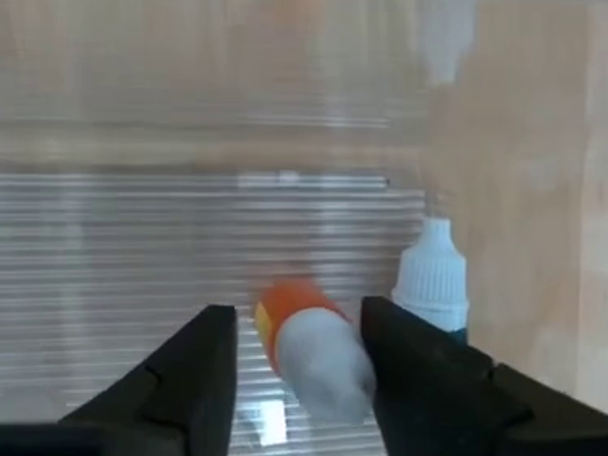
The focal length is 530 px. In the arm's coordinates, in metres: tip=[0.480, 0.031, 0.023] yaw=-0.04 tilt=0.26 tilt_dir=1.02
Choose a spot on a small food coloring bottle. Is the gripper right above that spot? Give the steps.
Small food coloring bottle: pixel (308, 358)
Spot straight below the gripper: (299, 316)
Gap right in the image ≈ -0.002 m
Gap up in the image ≈ -0.003 m
Image right, in the arm's axes = (cos(yaw), sin(yaw)) = (cos(-0.04), sin(-0.04)) = (0.999, -0.040)
Image up, in the arm's axes = (-sin(yaw), cos(yaw)) = (0.040, 0.999)
Move = gap right × image right + gap up × image up = -0.002 × (0.999, -0.040) + (-0.003) × (0.040, 0.999) = (-0.002, -0.003) m
Goal = tip + move = (0.480, 0.031) + (-0.002, -0.003) = (0.478, 0.028) m
Length of the move = √((-0.002)² + (-0.003)²) = 0.004 m
Lined up (within 0.02 m)? 0.004 < 0.02, so yes
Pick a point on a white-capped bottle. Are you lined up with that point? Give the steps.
White-capped bottle: pixel (434, 277)
Spot straight below the gripper: (299, 316)
Gap right in the image ≈ 0.034 m
Gap up in the image ≈ 0.004 m
Image right, in the arm's axes = (cos(yaw), sin(yaw)) = (cos(-0.04), sin(-0.04)) = (0.999, -0.040)
Image up, in the arm's axes = (-sin(yaw), cos(yaw)) = (0.040, 0.999)
Move = gap right × image right + gap up × image up = 0.034 × (0.999, -0.040) + 0.004 × (0.040, 0.999) = (0.034, 0.003) m
Goal = tip + move = (0.480, 0.031) + (0.034, 0.003) = (0.514, 0.034) m
Length of the move = √(0.034² + 0.003²) = 0.034 m
Lined up (within 0.02 m)? 0.034 ≥ 0.02, so no
